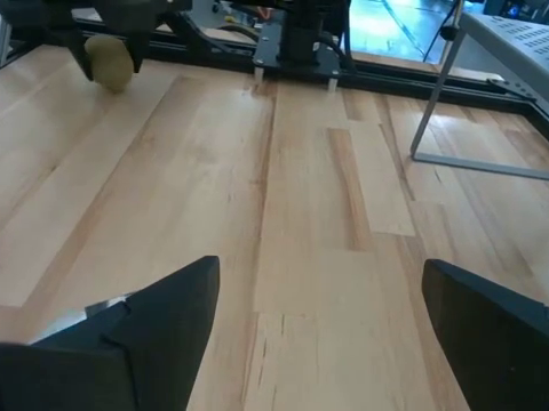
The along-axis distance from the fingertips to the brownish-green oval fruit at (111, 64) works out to 14 inches.
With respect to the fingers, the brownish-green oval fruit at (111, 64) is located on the left.
